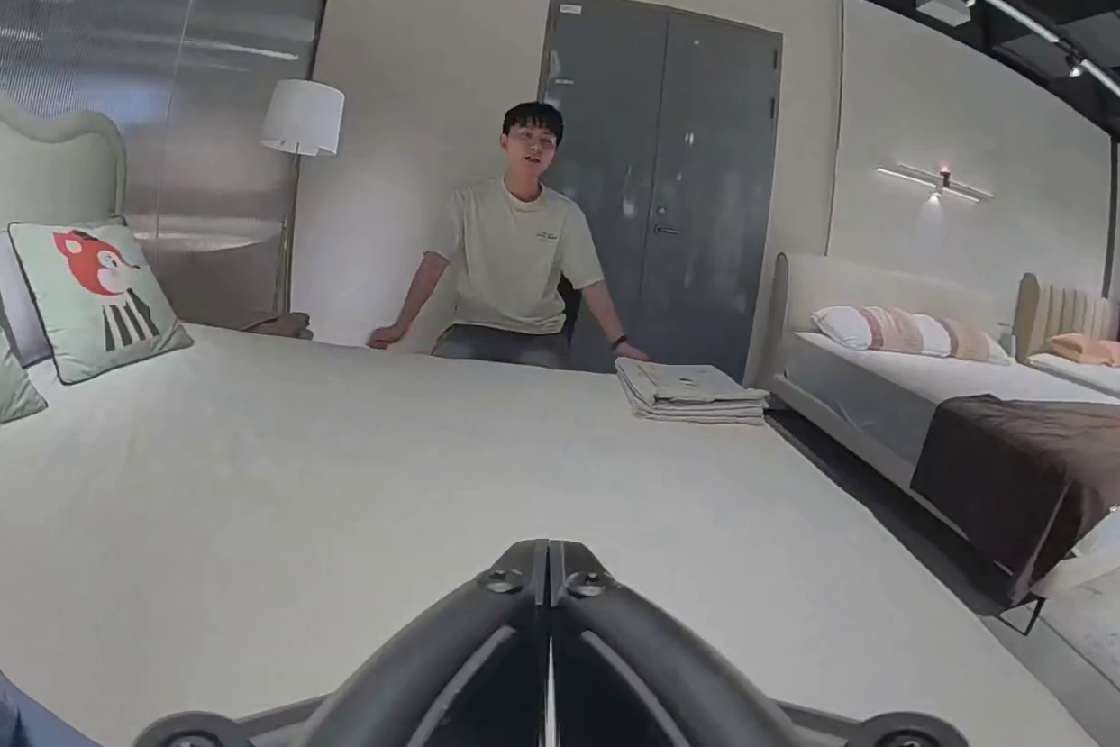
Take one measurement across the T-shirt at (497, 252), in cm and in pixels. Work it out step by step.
Physical span ≈ 52.0 cm
Edges: (433, 242), (602, 270)
Span in pixels = √((602 - 433)² + (270 - 242)²) = 171 px
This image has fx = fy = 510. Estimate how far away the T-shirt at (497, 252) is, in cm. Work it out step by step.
Distance = focal length · physical span / span in pixels = 510 · 52.0 / 171 = 155.1 cm
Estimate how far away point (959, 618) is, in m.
0.407
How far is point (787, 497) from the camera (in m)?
0.719
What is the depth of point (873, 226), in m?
2.870
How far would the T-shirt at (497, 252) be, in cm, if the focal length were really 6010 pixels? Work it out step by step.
Distance = focal length · physical span / span in pixels = 6010 · 52.0 / 171 = 1827.6 cm
